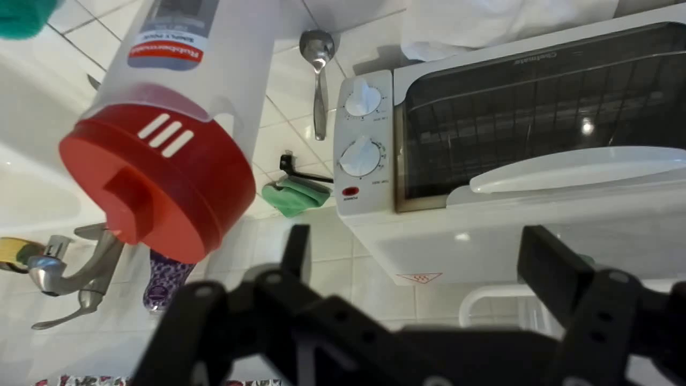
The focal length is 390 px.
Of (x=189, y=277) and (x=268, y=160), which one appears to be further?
(x=189, y=277)

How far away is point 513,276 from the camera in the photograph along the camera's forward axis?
48.2 centimetres

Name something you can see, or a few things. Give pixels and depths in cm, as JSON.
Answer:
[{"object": "tap", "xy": [98, 268], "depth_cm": 103.3}, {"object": "sink", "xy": [34, 154], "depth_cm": 71.9}]

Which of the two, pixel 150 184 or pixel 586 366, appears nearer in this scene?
pixel 586 366

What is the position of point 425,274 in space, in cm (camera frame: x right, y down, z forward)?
(10.2, 10.1, 49.0)

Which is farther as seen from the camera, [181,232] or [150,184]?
[181,232]

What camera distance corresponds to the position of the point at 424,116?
0.423 meters

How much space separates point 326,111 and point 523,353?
474 millimetres

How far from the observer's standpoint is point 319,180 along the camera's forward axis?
704 mm

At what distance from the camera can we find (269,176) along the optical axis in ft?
2.311

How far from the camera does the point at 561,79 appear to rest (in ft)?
1.258

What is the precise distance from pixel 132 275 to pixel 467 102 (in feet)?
3.281

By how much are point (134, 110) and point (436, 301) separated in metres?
0.505

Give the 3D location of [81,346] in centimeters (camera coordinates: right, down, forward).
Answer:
(-67.1, 39.0, 100.5)

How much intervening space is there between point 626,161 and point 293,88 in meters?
0.366

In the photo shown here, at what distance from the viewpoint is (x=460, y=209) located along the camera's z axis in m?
0.336

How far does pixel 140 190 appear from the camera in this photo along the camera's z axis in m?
0.247

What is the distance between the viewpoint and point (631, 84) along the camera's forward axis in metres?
0.384
